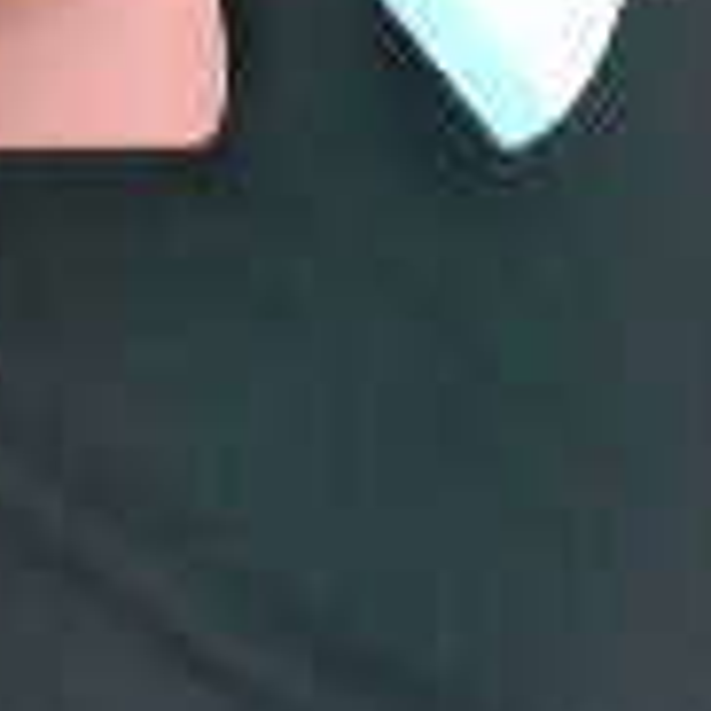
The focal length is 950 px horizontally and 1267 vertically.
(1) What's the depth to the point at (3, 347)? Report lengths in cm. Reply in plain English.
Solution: Its depth is about 33.9 centimetres.
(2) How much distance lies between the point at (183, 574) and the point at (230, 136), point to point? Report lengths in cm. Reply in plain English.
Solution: roughly 13.3 centimetres
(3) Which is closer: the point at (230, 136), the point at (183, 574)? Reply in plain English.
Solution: Should be the point at (230, 136).
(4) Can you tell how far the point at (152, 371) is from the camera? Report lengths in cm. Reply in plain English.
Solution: Its depth is about 34.2 centimetres.
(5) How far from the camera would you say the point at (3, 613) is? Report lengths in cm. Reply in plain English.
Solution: It's about 37.6 centimetres away.
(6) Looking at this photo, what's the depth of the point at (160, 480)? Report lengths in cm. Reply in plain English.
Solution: About 35.7 centimetres.
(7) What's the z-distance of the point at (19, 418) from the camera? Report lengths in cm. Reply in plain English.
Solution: It's roughly 34.8 centimetres from the lens.
